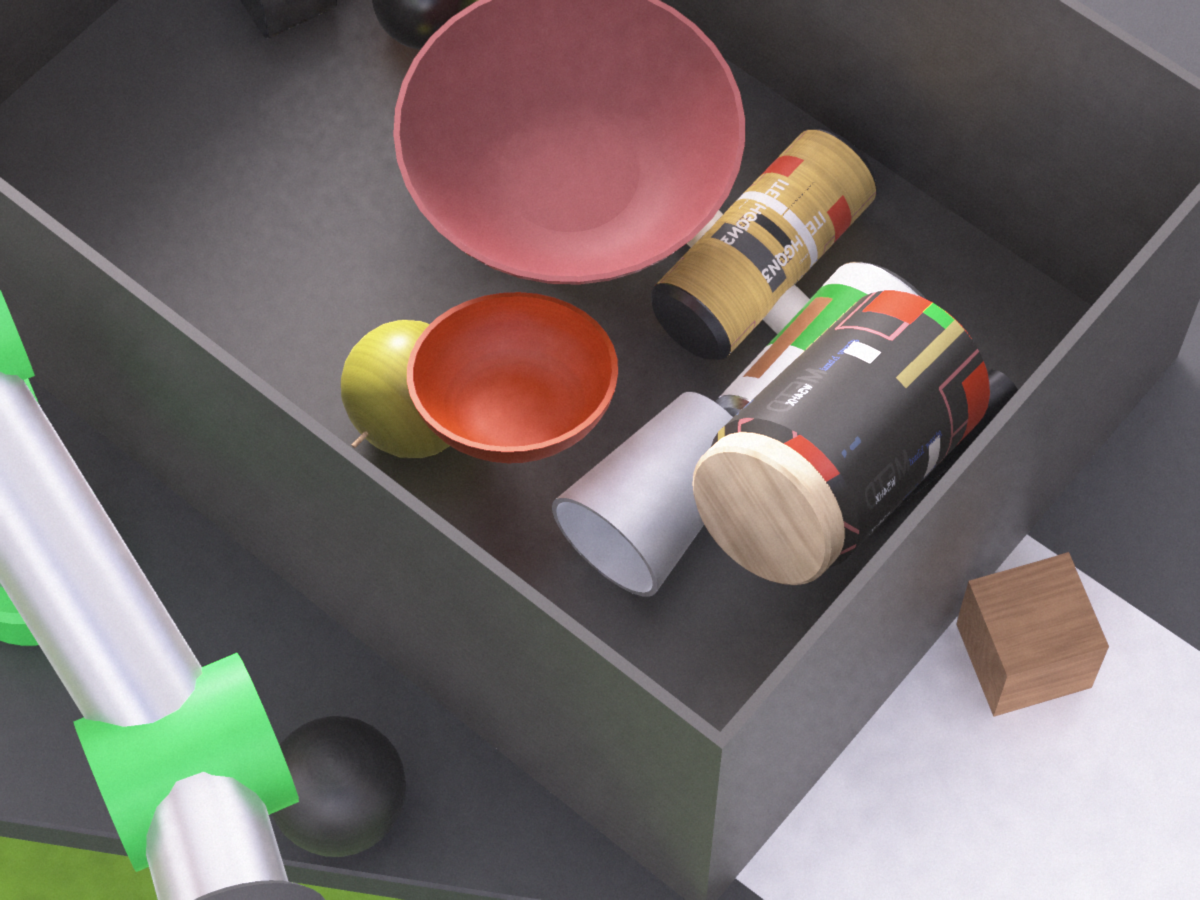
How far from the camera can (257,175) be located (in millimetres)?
1485

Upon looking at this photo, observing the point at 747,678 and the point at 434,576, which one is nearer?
the point at 434,576

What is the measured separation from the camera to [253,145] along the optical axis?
4.902ft

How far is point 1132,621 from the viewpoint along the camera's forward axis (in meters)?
1.364

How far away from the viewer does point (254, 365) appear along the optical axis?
1430mm

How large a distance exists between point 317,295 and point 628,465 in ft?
0.730

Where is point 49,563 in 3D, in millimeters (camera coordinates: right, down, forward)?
(-198, 41, 972)

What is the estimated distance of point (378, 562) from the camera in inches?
48.82

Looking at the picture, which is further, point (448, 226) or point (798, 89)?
point (798, 89)

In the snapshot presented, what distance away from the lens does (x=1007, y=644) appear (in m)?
1.301

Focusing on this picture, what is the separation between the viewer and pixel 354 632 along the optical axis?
1.357 metres

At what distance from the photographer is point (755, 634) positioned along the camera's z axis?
135.8cm

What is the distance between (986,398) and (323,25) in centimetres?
47.0

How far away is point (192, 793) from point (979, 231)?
0.659m

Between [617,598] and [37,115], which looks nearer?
[617,598]

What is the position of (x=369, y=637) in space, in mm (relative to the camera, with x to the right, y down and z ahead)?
(-115, 93, 1345)

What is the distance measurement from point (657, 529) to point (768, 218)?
0.192 metres

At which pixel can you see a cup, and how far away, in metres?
[643,497], 1.321 metres
